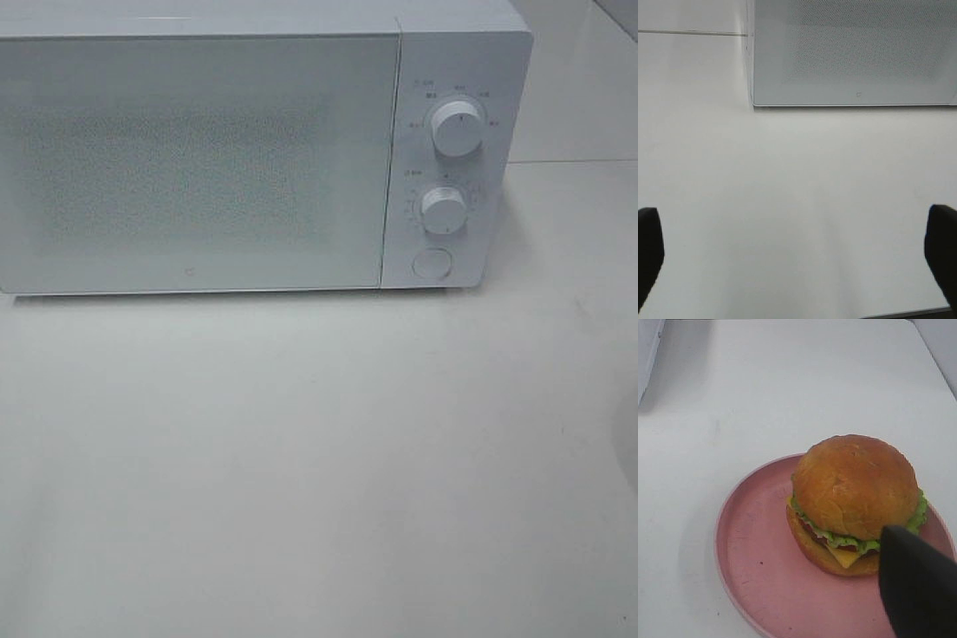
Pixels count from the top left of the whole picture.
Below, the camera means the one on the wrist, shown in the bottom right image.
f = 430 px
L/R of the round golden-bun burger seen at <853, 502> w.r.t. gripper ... right
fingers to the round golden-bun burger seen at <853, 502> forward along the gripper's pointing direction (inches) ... 7.9
